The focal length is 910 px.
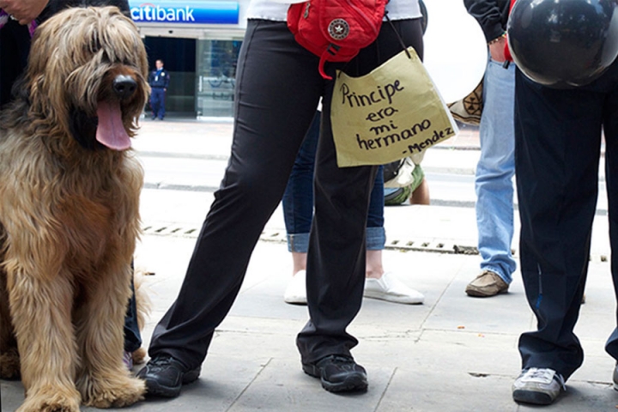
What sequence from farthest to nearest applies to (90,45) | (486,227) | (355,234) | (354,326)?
(486,227) → (354,326) → (355,234) → (90,45)

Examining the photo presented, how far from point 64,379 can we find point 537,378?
166 centimetres

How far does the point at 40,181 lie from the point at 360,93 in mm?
1136

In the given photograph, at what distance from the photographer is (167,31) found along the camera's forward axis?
29.2 m

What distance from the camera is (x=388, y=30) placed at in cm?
326

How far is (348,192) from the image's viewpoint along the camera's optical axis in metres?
3.37

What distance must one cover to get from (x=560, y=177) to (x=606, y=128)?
243mm

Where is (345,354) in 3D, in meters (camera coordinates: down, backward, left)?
(0.56, -3.45, -0.14)

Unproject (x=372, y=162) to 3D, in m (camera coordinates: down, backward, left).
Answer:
(-0.16, -3.29, -0.23)

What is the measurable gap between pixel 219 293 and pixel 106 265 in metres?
0.41

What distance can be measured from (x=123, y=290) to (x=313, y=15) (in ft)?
3.88

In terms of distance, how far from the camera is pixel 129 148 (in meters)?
3.05

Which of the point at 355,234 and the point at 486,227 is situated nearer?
the point at 355,234

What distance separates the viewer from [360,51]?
3252 millimetres

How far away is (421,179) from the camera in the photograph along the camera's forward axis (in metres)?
8.30

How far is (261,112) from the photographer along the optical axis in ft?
10.4

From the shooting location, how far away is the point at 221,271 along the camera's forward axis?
10.6ft

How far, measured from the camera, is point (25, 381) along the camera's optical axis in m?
3.04

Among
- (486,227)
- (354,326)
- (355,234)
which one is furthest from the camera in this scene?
(486,227)

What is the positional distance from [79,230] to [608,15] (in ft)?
6.22

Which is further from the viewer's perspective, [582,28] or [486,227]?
[486,227]

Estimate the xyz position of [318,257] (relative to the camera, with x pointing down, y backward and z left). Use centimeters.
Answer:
(20, -350, -4)

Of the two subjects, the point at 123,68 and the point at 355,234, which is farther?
the point at 355,234
